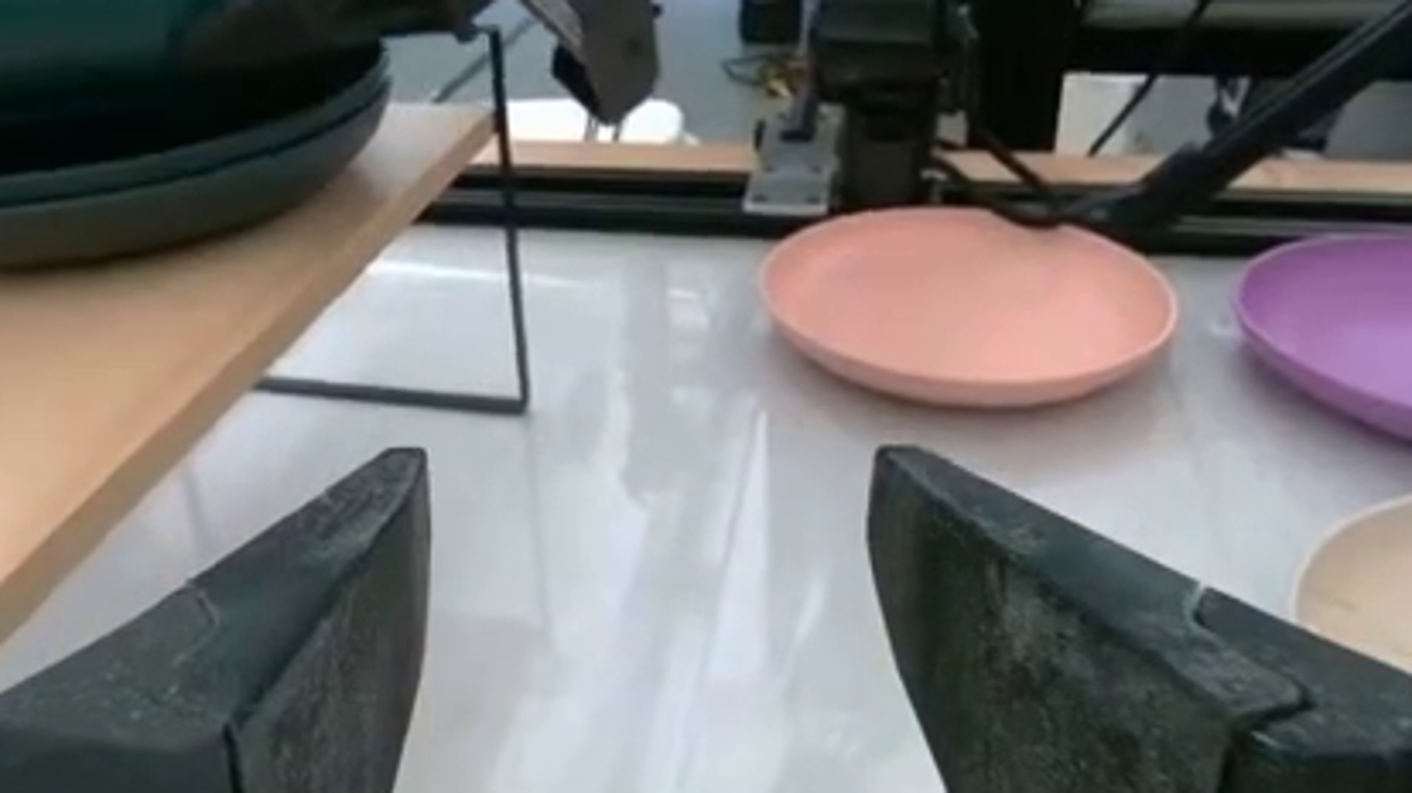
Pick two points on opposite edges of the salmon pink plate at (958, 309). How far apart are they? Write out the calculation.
True size ≈ 18.5 cm
Opposite edges: (767, 307), (1174, 307)
Size in the image = 1174 - 767 = 407 px
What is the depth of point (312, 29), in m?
0.308
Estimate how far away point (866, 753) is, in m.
0.331
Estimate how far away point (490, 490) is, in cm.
45.9
